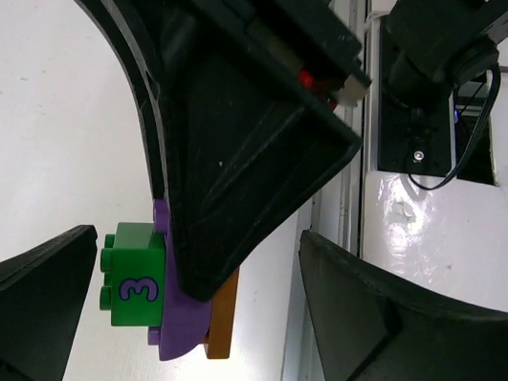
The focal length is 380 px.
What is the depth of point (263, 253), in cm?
38.6
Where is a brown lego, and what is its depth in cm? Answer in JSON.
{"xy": [217, 341], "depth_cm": 14.7}
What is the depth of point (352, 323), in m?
0.093
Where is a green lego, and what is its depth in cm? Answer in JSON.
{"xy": [132, 257], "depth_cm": 13.4}
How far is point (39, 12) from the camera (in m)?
0.526
